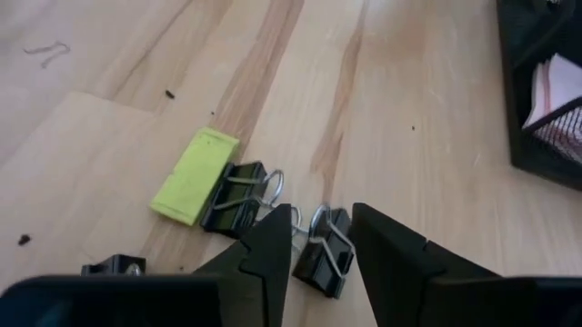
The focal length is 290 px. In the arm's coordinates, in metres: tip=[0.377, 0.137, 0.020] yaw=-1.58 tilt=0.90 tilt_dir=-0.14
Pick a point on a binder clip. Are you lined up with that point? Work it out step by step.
Binder clip: pixel (324, 252)
Where the gripper would land if lowered straight down: (305, 237)
Offset right in the picture ≈ 0.007 m
Offset up in the picture ≈ -0.007 m
Picture right, in the arm's axes = (cos(yaw), sin(yaw)) = (cos(-1.58), sin(-1.58)) = (-0.009, -1.000)
Picture up, in the arm's axes = (-sin(yaw), cos(yaw)) = (1.000, -0.009)
Move = offset right * picture right + offset up * picture up = 0.007 * (-0.009, -1.000) + (-0.007) * (1.000, -0.009) = (-0.007, -0.007) m
Goal = tip + move = (0.377, 0.137) + (-0.007, -0.007) = (0.370, 0.130) m
Length of the move = sqrt((-0.007)^2 + (-0.007)^2) = 0.010 m
Lined up (within 0.02 m)? 0.010 < 0.02, so yes
